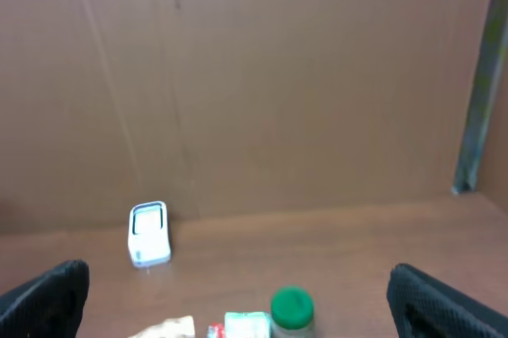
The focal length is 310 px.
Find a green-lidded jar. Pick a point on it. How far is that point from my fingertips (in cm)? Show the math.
Where the fingertips would meet: pixel (239, 278), depth ≈ 9.5 cm
Green-lidded jar: pixel (291, 302), depth ≈ 47.9 cm
Ahead = object depth - fingertip depth = 47.9 - 9.5 = 38.4 cm
Right of the fingertips ≈ 7.9 cm
Down from the fingertips ≈ 18.0 cm
Distance = √(ahead² + right² + down²) = √(38.4² + 7.9² + 18.0²) = 43.1 cm
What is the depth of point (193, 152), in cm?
77.8
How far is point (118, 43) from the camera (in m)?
0.67
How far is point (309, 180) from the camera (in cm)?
79.6
